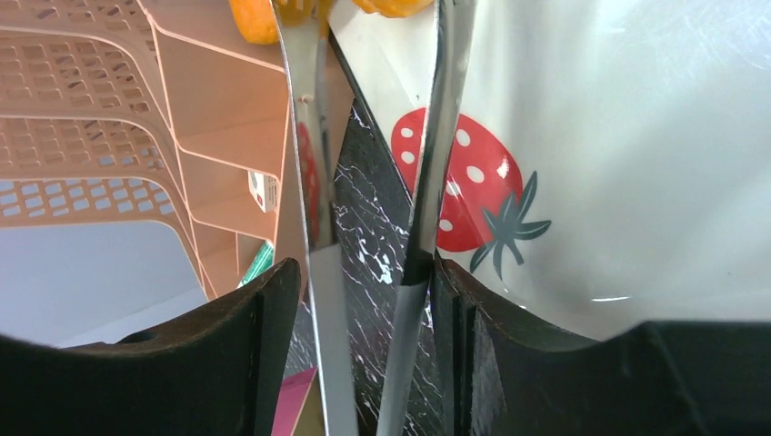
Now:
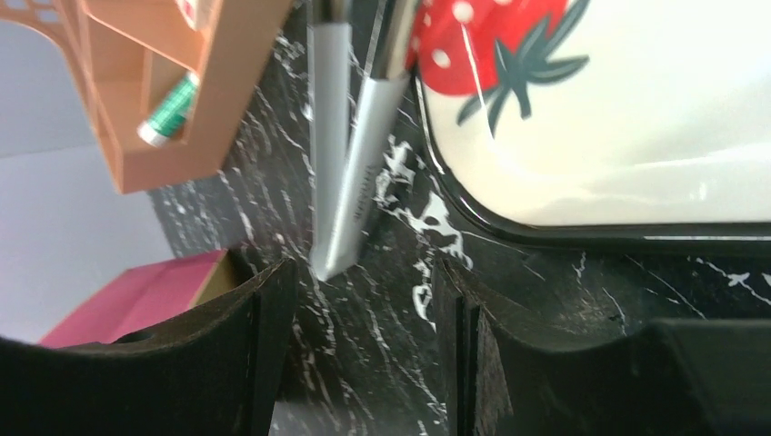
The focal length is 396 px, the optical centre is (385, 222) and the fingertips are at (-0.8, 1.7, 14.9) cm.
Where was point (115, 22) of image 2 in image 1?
[212, 220]
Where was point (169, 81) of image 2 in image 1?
[254, 251]
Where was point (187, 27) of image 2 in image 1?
[261, 212]
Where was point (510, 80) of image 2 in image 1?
[501, 237]
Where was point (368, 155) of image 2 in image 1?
[411, 318]
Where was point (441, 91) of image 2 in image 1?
[451, 249]
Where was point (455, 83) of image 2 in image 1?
[460, 241]
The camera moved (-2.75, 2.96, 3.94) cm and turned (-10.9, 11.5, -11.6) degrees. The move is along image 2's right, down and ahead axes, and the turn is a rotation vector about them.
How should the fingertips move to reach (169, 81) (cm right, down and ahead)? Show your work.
In image 1: (254, 251)
Lens distortion: small
Corrected for the turn = (254, 251) rotated by (10.9, -11.5, 11.6) degrees = (161, 136)
Parallax in y = 136 - 81 = 55 px
Pixels from centre = 136 - 222 = -86 px
Depth = (focal length × move down - pixels from centre × move ahead) / parallax = (396 × 2.96 - (-86) × 3.94) / 55 = (1172.16 - (-338.84)) / 55 = 1511 / 55 = 27.5 cm
Right of the camera ≈ -15.2 cm
Down from the camera ≈ -9.9 cm
From the fingertips = (right, down, depth) - fingertips = (-15.2, -9.9, 27.5) - (-0.8, 1.7, 14.9) = (-14.4, -11.6, 12.6) cm
Is that point where the fingertips would close? no
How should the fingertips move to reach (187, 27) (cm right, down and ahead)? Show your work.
In image 1: (261, 212)
Lens distortion: small
Corrected for the turn = (261, 212) rotated by (10.9, -11.5, 11.6) degrees = (175, 94)
Parallax in y = 94 - 27 = 67 px
Pixels from centre = 94 - 222 = -128 px
Depth = (focal length × move down - pixels from centre × move ahead) / parallax = (396 × 2.96 - (-128) × 3.94) / 67 = (1172.16 - (-504.32)) / 67 = 1676.48 / 67 = 25.0 cm
Right of the camera ≈ -12.7 cm
Down from the camera ≈ -12.4 cm
From the fingertips = (right, down, depth) - fingertips = (-12.7, -12.4, 25.0) - (-0.8, 1.7, 14.9) = (-11.9, -14.1, 10.1) cm
Is that point where the fingertips would close? no
